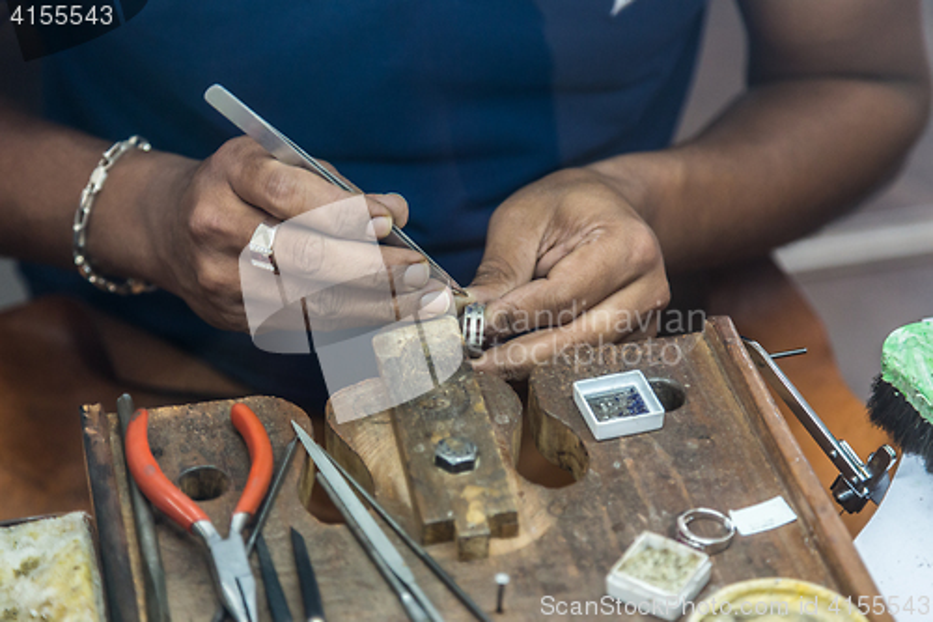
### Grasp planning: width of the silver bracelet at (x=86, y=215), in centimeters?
7.4 cm

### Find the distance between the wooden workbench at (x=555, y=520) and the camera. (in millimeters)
527 mm

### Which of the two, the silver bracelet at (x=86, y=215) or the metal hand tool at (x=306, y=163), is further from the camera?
the silver bracelet

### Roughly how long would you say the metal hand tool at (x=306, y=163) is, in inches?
5.6 in

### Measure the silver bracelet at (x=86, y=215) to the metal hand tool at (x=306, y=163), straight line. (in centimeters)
17.2 cm

